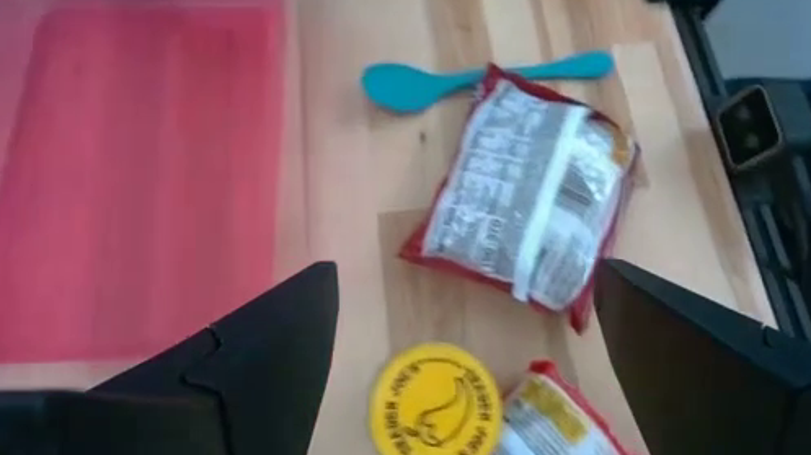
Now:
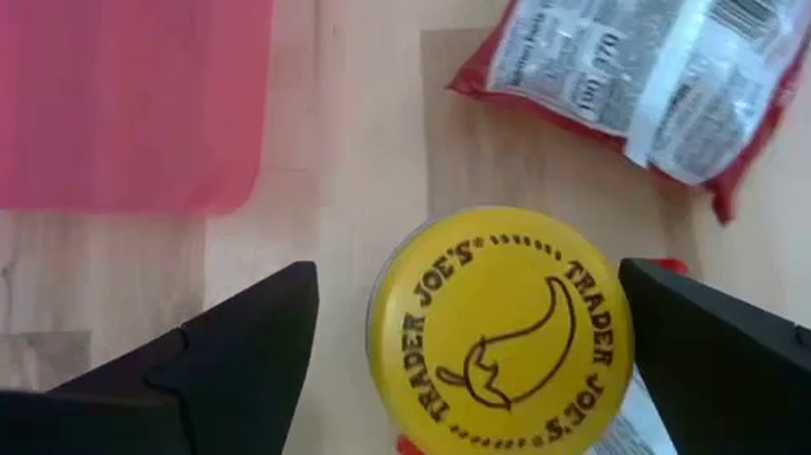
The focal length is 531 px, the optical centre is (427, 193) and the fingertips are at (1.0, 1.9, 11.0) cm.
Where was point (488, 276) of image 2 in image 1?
[427, 379]
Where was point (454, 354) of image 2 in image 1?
[411, 419]
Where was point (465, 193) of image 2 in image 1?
[413, 323]
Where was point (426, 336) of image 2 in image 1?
[397, 411]
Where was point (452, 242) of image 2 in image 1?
[409, 362]
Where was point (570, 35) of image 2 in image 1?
[471, 221]
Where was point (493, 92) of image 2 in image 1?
[427, 257]
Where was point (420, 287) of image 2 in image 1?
[392, 387]
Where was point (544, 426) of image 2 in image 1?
[457, 454]
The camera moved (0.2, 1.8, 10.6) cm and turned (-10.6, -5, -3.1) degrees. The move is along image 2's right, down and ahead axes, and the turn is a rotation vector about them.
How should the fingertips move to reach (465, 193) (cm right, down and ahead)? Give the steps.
In image 1: (413, 323)
Lens distortion: small
Corrected for the turn = (413, 323) rotated by (10.6, 5, 3.1) degrees = (455, 223)
Disparity in y = 223 − 193 = 30 px
Pixels from centre = 223 − 193 = 30 px
Depth = (focal length × move down − pixels from centre × move ahead) / disparity = (531 × 1.8 − 30 × 10.6) / 30 = (955.8 − 318) / 30 = 637.8 / 30 = 21.3 cm
Right of the camera = (x − centre x) × depth / focal length = (465 − 427) × 21.3 / 531 = 1.5 cm
Down from the camera = (y − centre y) × depth / focal length = (193 − 193) × 21.3 / 531 = 0.0 cm
From the fingertips = (right, down, depth) − fingertips = (1.5, 0.0, 21.3) − (1.0, 1.9, 11.0) = (0.5, -1.9, 10.3) cm
If I closed now, would that point be between the fingertips? no
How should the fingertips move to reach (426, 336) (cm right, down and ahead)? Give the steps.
In image 1: (397, 411)
Lens distortion: small, but the shift is too small to rely on once the turn is undone
Depth by eye ≈ 9.2 cm
Right of the camera = (x − centre x) × depth / focal length = (426 − 427) × 9.2 / 531 = 0.0 cm
Down from the camera = (y − centre y) × depth / focal length = (336 − 193) × 9.2 / 531 = 2.5 cm
From the fingertips = (right, down, depth) − fingertips = (0.0, 2.5, 9.2) − (1.0, 1.9, 11.0) = (-1.0, 0.6, -1.8) cm
If I closed now, would that point be between the fingertips? yes
